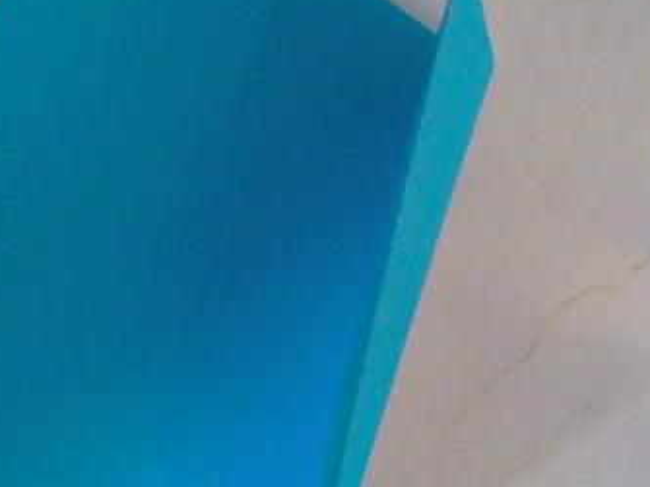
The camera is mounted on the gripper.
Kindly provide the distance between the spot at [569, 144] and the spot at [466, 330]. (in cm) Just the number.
5.3

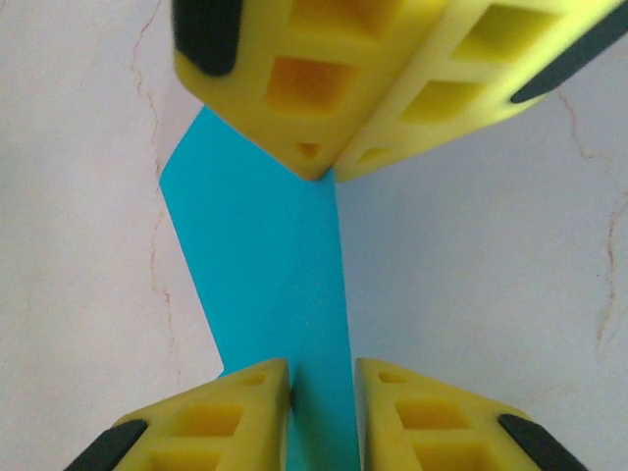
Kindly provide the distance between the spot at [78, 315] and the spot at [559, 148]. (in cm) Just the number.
20.4

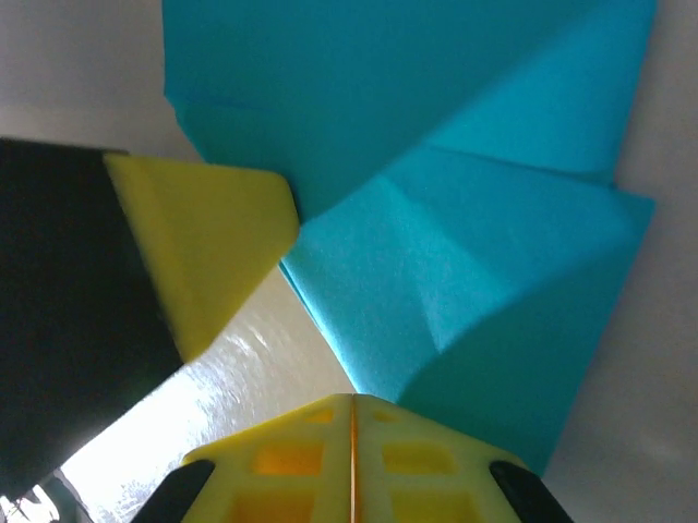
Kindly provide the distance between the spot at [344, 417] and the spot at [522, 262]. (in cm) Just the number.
4.2

